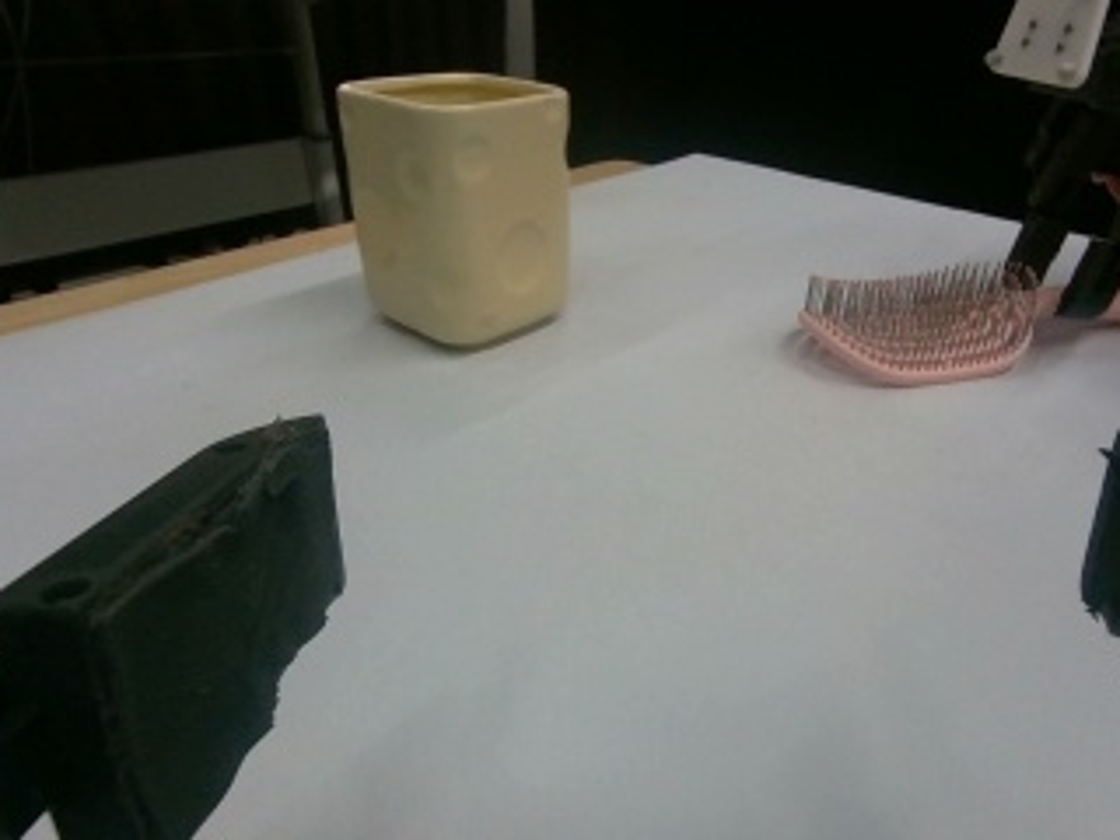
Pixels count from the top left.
**If the photo were read like a map with north at the top, which of the cream square cup or the pink hairbrush would be further south?**
the pink hairbrush

**A vertical line sweeps across the photo from right to left. Which does it reach last, the cream square cup or the pink hairbrush?**
the cream square cup

**Once the image is turned upside down by a half-turn rotation, is the pink hairbrush on the left or right of the cream square cup?**
left

